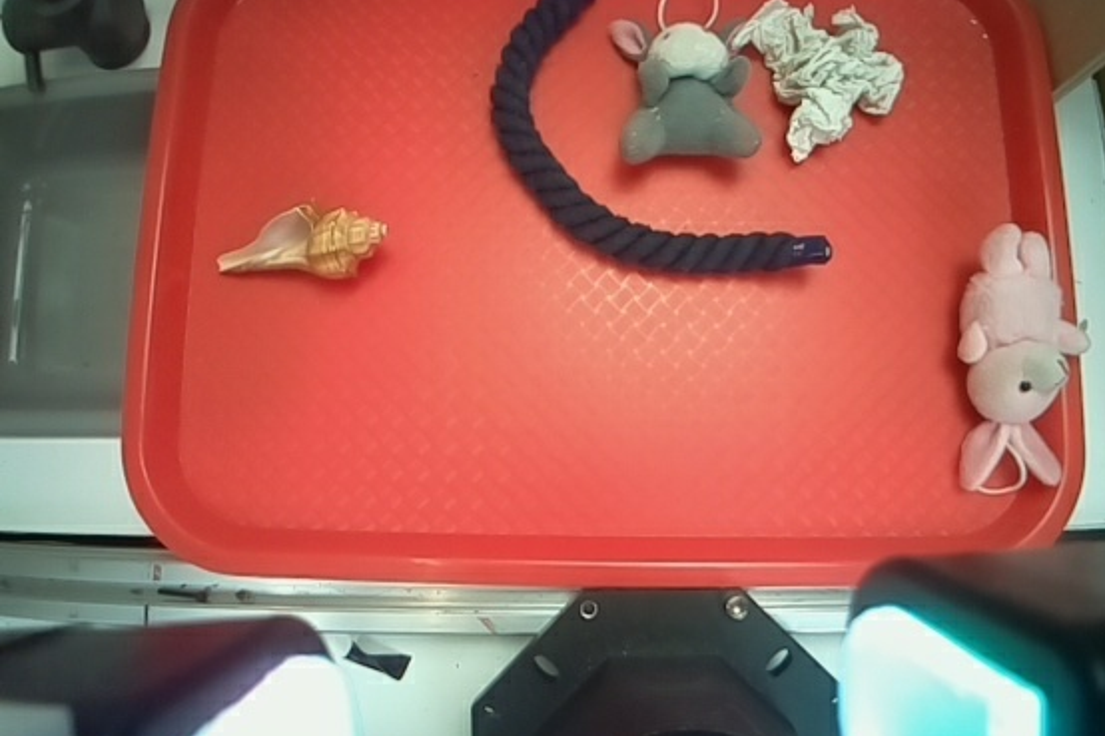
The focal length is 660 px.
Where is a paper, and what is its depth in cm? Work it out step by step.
Position in the image: (822, 70)
Edge pixels: (775, 87), (876, 30)
Size in pixels = √((876 − 775)² + (87 − 30)²) = 116 px
Physical size ≈ 5.4 cm
Depth = focal length × physical size ÷ size in pixels = 660 × 5.4 ÷ 116 = 30.7 cm
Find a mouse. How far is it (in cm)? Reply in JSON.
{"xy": [683, 98], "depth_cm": 27.0}
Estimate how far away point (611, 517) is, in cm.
28.0
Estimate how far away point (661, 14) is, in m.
0.300
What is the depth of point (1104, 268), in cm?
30.7
